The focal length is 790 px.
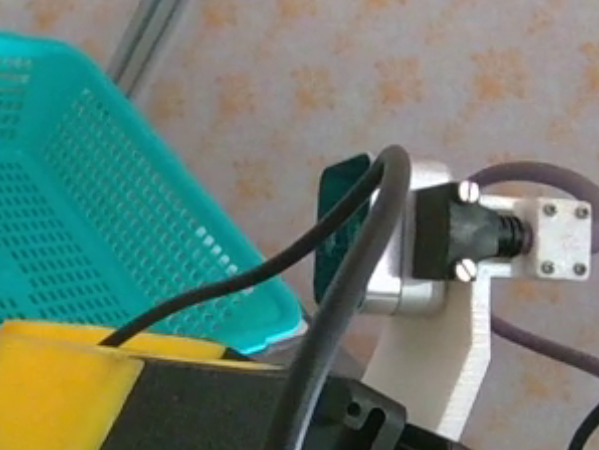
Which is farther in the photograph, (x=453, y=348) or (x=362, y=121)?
(x=362, y=121)

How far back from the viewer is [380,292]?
191 millimetres

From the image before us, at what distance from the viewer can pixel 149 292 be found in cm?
64.6

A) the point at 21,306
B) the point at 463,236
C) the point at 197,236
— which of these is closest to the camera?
the point at 463,236

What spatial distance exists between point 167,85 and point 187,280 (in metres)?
0.348

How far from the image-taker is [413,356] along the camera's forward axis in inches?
7.94

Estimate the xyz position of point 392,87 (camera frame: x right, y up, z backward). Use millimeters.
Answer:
(89, 132, -770)

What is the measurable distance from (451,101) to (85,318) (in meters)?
0.386

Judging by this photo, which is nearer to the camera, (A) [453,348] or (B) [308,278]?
(A) [453,348]

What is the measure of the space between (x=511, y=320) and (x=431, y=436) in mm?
614

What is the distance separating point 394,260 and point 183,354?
6.5cm

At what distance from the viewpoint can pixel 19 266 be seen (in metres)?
0.604

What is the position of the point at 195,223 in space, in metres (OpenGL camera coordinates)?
(-0.083, 0.001, -0.629)

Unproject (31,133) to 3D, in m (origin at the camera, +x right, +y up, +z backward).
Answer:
(-0.245, 0.083, -0.708)

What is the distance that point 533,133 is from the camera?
714mm

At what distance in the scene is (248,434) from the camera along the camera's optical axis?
0.475 feet

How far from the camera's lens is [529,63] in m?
0.706

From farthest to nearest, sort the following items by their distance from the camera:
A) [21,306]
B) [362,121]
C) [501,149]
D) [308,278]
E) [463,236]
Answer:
[308,278] > [362,121] > [501,149] > [21,306] > [463,236]

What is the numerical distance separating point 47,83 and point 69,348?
23.30 inches

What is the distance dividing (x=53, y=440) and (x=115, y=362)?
0.019m

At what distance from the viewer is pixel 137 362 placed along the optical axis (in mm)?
144

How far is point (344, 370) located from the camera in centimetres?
75.4
